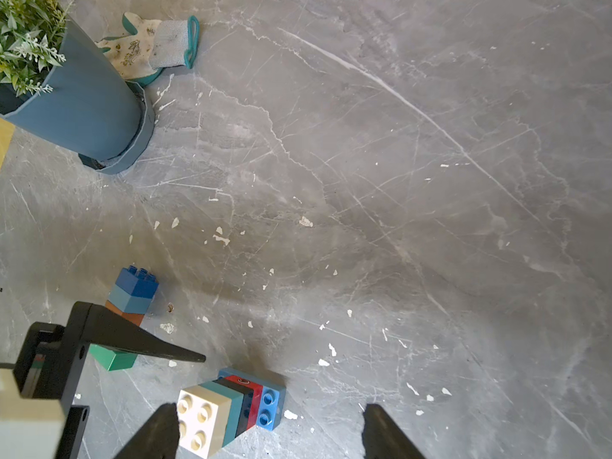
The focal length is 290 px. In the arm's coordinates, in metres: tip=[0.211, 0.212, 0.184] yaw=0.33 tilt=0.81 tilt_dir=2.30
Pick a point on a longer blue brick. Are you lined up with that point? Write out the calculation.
Longer blue brick: at (270, 408)
Where the gripper would land, going straight down: (341, 371)
Error right in the picture: about -0.059 m
Error up in the picture: about -0.030 m
Picture right, in the arm's axes = (cos(yaw), sin(yaw)) = (cos(0.33), sin(0.33)) = (0.946, 0.324)
Picture up, in the arm's axes = (-sin(yaw), cos(yaw)) = (-0.324, 0.946)
Move = error right * picture right + error up * picture up = -0.059 * (0.946, 0.324) + (-0.030) * (-0.324, 0.946) = (-0.046, -0.047) m
Target = tip + move = (0.211, 0.212) + (-0.046, -0.047) = (0.165, 0.165) m
Length of the move = sqrt((-0.046)^2 + (-0.047)^2) = 0.066 m
Lined up (within 0.02 m)? 0.066 >= 0.02, so no
